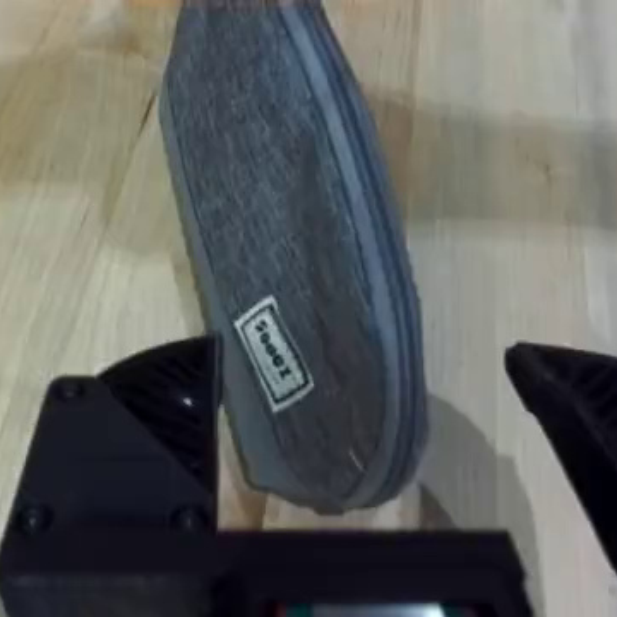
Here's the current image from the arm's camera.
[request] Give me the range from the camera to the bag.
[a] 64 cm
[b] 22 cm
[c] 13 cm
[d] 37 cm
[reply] [b] 22 cm
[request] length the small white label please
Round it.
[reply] 4 cm
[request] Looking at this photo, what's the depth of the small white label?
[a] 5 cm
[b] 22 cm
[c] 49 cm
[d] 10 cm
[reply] [b] 22 cm
